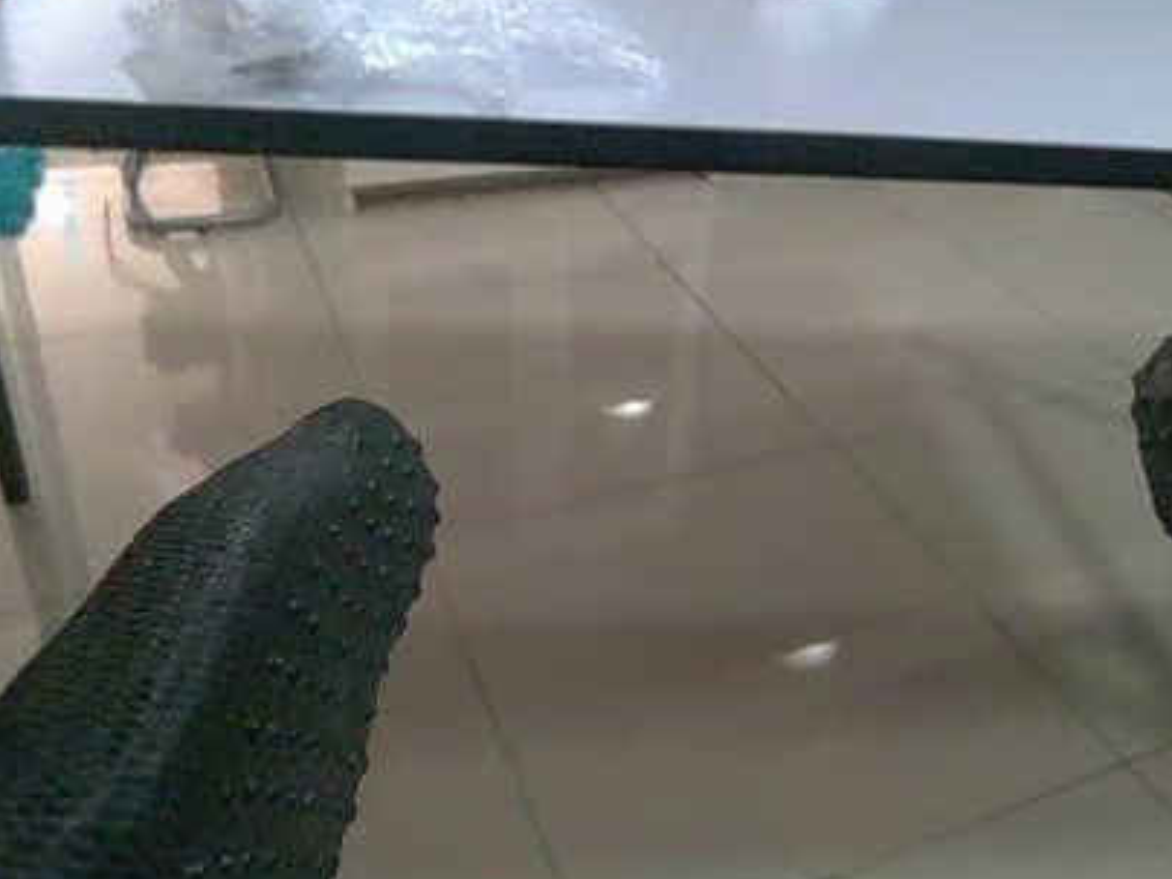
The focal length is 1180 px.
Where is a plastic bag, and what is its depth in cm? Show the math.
Pixel: (294, 10)
Opposite edges: (138, 5), (630, 32)
Span in pixels = sqrt((630 - 138)^2 + (32 - 5)^2) = 493 px
Real span: about 20.5 cm
Depth = focal length * real span / span in pixels = 1180 * 20.5 / 493 = 49.1 cm
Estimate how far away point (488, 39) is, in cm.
50.0
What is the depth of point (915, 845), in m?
0.93
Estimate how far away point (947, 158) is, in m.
0.50
